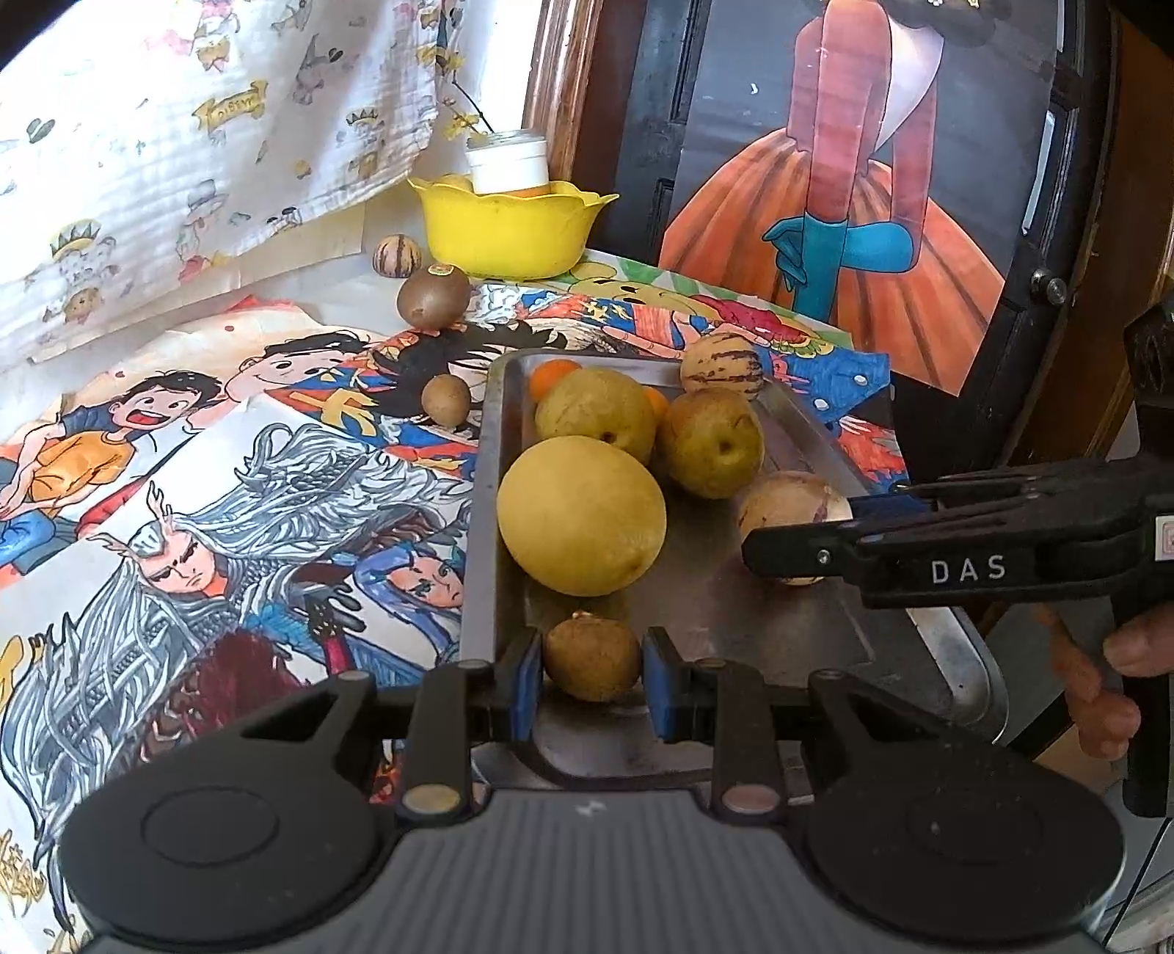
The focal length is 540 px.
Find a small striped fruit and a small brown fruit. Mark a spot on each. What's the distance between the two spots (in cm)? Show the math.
Small striped fruit: pixel (397, 255), depth ≈ 48.6 cm
Small brown fruit: pixel (446, 398), depth ≈ 26.9 cm
Offset across the image ≈ 23.6 cm
Depth offset = 48.6 - 26.9 = 21.7 cm
Total distance = √(offset across the image² + depth offset²) = √(23.6² + 21.7²) = 32.1 cm
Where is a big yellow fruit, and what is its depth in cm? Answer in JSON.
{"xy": [582, 516], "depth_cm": 17.2}
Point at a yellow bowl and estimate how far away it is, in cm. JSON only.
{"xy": [507, 228], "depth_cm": 46.0}
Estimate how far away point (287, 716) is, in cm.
7.7
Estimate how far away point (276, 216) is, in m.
0.338
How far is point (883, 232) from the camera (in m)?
0.704
